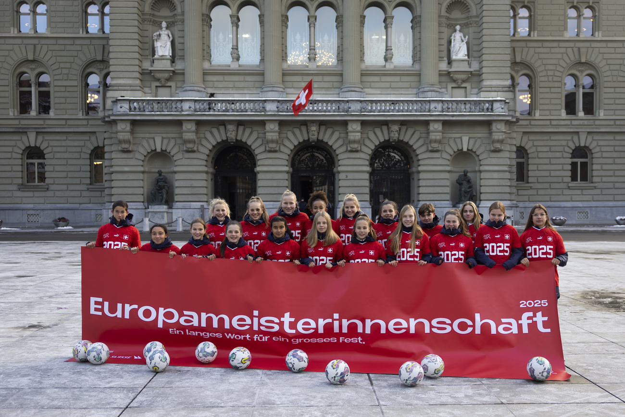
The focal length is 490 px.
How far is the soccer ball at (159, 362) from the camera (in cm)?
552.0
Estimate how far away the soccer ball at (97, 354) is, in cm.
577.7
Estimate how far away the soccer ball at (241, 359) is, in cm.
562.9
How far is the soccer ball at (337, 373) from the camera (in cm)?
509.4
